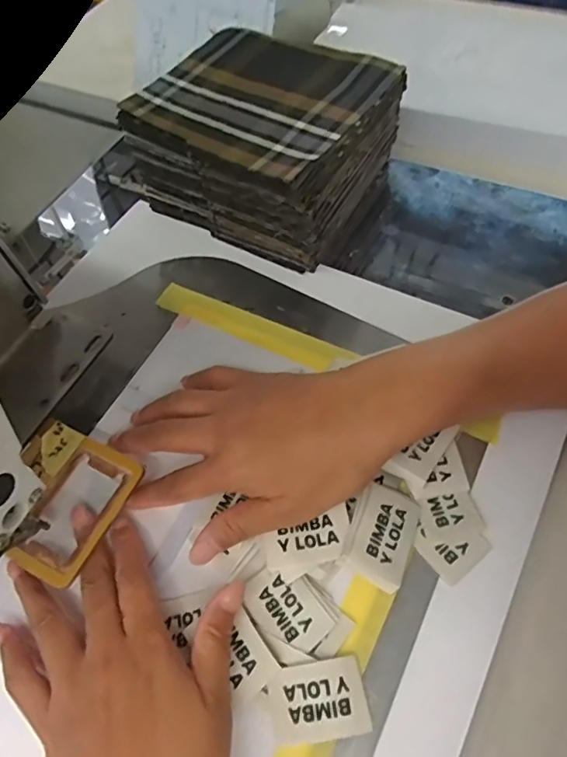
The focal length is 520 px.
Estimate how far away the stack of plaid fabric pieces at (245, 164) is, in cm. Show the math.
Edges: (120, 102), (360, 203)
True span ≈ 21.3 cm
Span in pixels = √((360 - 120)² + (203 - 102)²) = 260 px
Depth = focal length × true span / span in pixels = 520 × 21.3 / 260 = 42.6 cm
